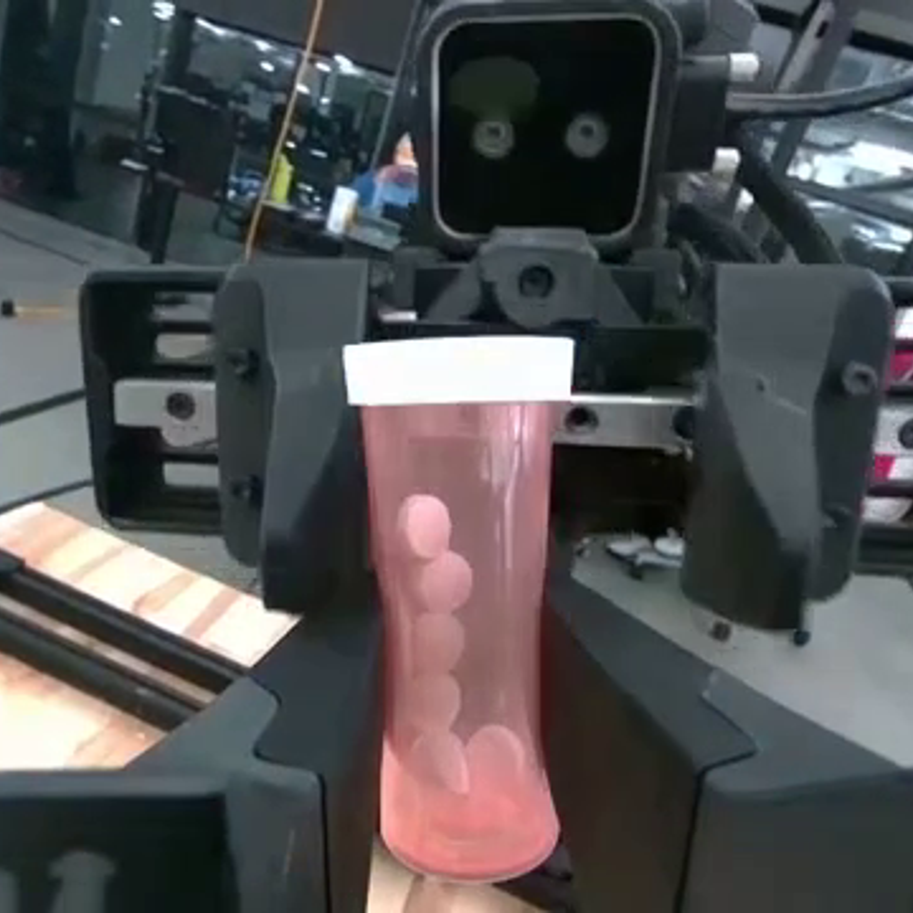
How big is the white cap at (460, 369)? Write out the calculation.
Physical size ≈ 2.5 cm
Edge pixels: (346, 373), (572, 367)
Size in pixels = √((572 − 346)² + (373 − 367)²) = 226 px
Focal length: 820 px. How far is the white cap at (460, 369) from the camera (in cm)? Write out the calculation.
Depth = focal length × physical size ÷ size in pixels = 820 × 2.5 ÷ 226 = 9.1 cm
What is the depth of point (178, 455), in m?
0.181
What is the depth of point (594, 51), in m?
0.158
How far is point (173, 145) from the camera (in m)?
4.163
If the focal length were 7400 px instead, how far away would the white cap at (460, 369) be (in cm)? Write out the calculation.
Depth = focal length × physical size ÷ size in pixels = 7400 × 2.5 ÷ 226 = 81.9 cm
